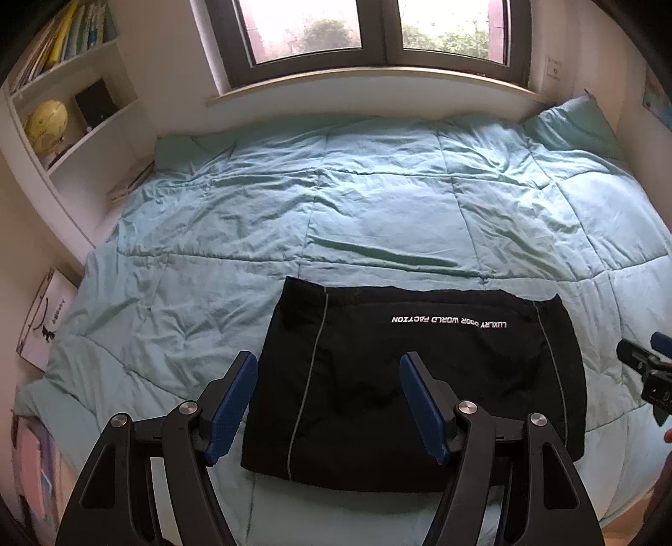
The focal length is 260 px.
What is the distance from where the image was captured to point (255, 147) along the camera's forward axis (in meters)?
0.809

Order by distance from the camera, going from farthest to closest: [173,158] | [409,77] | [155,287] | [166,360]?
[173,158] → [409,77] → [155,287] → [166,360]

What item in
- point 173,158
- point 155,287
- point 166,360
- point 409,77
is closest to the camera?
point 166,360

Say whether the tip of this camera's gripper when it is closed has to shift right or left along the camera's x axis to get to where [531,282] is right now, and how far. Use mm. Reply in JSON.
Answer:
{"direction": "right", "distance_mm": 419}

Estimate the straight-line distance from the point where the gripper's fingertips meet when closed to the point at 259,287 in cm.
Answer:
40.7

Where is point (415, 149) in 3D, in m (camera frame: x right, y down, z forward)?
(0.263, -0.428, 0.705)

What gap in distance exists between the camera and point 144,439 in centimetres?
5.8

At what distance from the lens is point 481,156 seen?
0.646 metres

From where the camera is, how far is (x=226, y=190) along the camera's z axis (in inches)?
27.61

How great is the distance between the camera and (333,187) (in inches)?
25.40

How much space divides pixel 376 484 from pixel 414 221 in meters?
0.520

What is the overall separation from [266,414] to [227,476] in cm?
13.1

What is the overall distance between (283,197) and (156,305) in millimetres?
418

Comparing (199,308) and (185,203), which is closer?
(199,308)

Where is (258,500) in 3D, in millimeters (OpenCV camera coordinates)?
(-107, 311, 272)

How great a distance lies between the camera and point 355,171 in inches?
26.70

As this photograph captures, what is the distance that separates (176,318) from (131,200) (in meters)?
0.666

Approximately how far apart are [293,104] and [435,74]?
52.7 centimetres

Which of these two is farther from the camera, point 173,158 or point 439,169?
point 173,158

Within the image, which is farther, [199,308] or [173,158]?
[173,158]

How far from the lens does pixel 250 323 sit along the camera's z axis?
460mm

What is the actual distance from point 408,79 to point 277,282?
80.4 cm

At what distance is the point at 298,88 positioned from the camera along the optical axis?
2.385ft

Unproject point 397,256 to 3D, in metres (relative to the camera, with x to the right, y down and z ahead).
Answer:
(0.134, -0.060, 0.512)

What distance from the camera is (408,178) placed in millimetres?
651

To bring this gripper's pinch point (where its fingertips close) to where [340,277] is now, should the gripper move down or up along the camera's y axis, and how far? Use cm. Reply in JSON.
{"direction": "up", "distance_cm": 5.2}

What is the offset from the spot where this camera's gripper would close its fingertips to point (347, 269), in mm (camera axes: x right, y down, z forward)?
(33, -68, 385)
